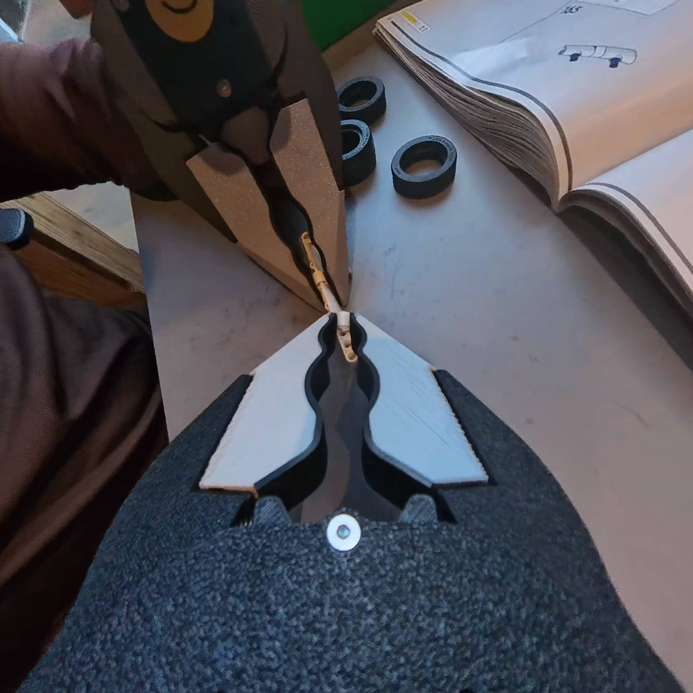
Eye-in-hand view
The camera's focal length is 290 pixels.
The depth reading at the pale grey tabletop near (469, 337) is 0.16 m.
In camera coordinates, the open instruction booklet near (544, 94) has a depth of 0.16 m.
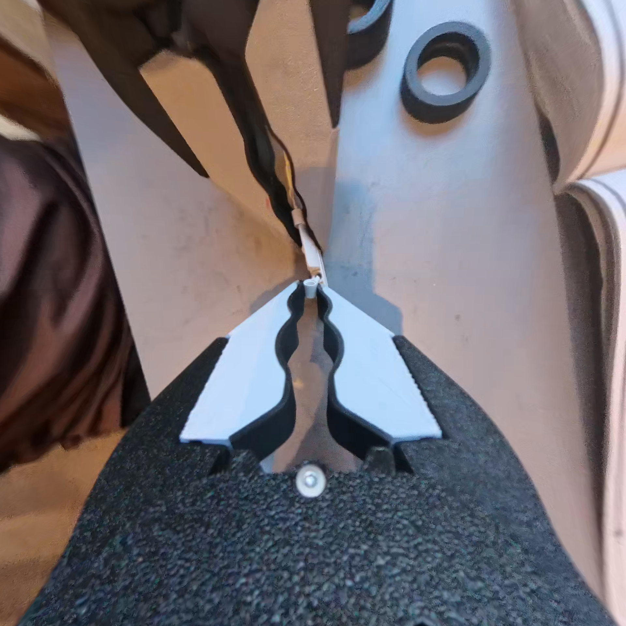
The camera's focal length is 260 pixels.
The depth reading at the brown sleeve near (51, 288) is 0.21 m.
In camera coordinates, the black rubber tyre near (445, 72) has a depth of 0.15 m.
